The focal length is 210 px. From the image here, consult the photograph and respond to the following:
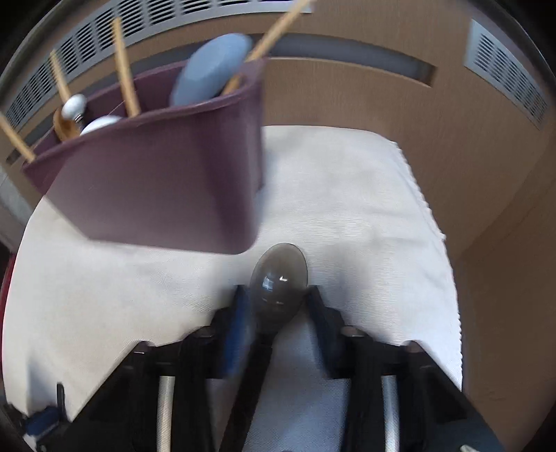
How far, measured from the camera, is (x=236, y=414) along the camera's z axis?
0.077 meters

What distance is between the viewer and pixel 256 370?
96 mm

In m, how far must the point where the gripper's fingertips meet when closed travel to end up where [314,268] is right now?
0.027

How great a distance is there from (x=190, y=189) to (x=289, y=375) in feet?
0.343

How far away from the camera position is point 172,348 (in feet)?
0.237

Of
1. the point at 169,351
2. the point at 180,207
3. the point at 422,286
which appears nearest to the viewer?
the point at 169,351

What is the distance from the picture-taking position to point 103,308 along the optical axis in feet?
0.387

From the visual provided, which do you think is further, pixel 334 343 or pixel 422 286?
pixel 422 286

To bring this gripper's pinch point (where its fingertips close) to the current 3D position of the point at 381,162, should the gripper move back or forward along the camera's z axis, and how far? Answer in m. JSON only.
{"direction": "forward", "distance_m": 0.055}

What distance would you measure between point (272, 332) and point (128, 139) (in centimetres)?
11.6

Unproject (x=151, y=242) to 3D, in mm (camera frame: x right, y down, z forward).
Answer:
(-88, 5, 132)

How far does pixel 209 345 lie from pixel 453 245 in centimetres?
63.3

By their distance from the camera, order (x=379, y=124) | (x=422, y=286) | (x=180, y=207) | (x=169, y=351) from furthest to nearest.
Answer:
(x=379, y=124) → (x=422, y=286) → (x=180, y=207) → (x=169, y=351)

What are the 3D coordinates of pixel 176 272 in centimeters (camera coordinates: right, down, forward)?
(-7.1, 2.6, 13.6)

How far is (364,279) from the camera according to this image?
123 mm

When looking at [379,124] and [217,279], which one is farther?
[379,124]

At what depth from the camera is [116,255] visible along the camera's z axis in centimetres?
14.4

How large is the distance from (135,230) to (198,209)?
0.210 feet

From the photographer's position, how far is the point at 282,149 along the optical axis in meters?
0.206

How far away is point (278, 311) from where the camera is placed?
0.381 ft

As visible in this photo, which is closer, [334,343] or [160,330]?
[334,343]

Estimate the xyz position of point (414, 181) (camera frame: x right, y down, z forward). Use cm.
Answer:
(13.4, -5.3, 17.5)

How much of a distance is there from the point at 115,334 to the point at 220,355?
103mm

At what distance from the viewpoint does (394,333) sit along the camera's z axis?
0.099 meters

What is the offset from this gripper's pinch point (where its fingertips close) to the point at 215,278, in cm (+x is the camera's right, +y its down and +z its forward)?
(-4.2, -0.9, 0.4)

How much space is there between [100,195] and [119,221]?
0.090 feet

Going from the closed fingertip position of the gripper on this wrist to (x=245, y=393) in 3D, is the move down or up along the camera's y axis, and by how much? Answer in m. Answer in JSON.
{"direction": "down", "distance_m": 0.045}
